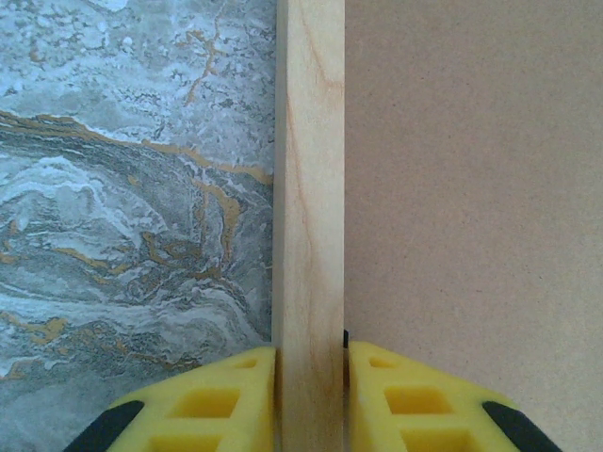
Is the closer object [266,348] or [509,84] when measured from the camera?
[266,348]

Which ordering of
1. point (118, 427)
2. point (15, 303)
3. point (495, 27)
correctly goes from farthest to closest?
point (495, 27)
point (15, 303)
point (118, 427)

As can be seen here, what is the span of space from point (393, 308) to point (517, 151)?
6.8 cm

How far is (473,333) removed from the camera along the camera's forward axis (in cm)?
11.7

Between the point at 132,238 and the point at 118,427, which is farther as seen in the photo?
the point at 132,238

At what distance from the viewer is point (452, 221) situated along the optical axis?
0.12 m

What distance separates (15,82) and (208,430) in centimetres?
8.9

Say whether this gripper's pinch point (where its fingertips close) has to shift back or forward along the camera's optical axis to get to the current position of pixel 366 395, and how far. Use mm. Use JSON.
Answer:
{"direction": "back", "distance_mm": 29}

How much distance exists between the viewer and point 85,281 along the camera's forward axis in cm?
8.8

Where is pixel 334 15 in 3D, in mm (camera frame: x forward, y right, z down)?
(94, 7, -54)

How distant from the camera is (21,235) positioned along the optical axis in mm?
84

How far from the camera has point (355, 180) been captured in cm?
11.0

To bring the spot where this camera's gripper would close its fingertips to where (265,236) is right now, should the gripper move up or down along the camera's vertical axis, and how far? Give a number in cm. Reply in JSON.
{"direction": "up", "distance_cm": 3.2}

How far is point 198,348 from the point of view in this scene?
94 mm

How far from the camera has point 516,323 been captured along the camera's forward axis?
0.12 m

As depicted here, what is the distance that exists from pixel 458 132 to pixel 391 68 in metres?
0.03

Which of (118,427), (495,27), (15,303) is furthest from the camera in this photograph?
(495,27)

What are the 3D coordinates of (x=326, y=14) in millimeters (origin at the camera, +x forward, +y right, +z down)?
(93, 5, -54)

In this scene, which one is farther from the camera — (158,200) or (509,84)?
(509,84)

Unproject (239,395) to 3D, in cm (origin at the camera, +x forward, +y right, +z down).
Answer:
(6.7, -1.2, 3.1)

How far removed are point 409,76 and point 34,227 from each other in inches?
4.37

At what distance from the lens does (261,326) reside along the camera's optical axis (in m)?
0.10

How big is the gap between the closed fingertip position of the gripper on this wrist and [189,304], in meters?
0.03

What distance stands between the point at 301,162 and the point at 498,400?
2.45 inches

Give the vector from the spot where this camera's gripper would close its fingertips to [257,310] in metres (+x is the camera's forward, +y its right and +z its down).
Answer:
(0.006, -0.014, -0.013)

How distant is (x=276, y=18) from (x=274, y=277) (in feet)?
0.24

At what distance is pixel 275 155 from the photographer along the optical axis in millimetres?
97
